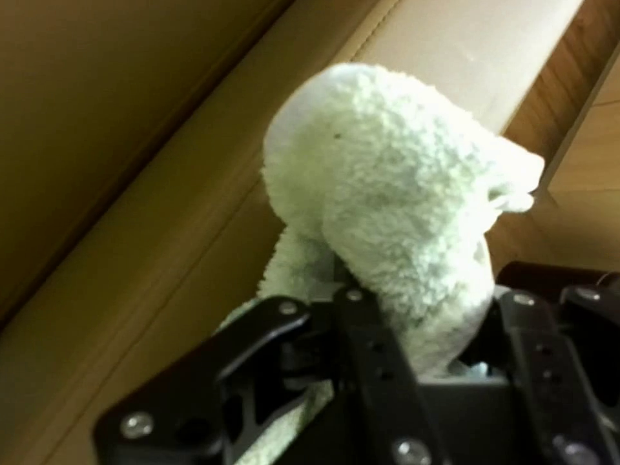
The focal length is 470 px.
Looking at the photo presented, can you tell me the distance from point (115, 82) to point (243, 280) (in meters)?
0.27

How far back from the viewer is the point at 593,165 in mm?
1231

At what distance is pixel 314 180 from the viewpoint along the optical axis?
13.6 centimetres

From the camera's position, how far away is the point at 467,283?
130 millimetres

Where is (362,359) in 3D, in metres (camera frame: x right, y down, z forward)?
(0.010, 0.025, 0.094)

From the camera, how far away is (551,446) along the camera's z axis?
0.242 ft

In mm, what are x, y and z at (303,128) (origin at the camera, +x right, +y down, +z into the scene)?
(-2, -30, 135)

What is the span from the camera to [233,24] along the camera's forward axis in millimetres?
411

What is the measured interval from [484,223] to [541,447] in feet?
0.23

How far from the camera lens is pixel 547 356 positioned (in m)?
0.10

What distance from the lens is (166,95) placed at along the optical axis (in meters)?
0.39

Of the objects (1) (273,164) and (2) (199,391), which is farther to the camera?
(1) (273,164)

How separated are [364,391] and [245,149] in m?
0.13

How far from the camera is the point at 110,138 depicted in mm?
369

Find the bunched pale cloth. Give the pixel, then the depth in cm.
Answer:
(397, 174), 12.5 cm

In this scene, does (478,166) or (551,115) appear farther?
(551,115)

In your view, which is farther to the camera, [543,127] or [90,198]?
[543,127]

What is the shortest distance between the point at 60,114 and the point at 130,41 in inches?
3.14
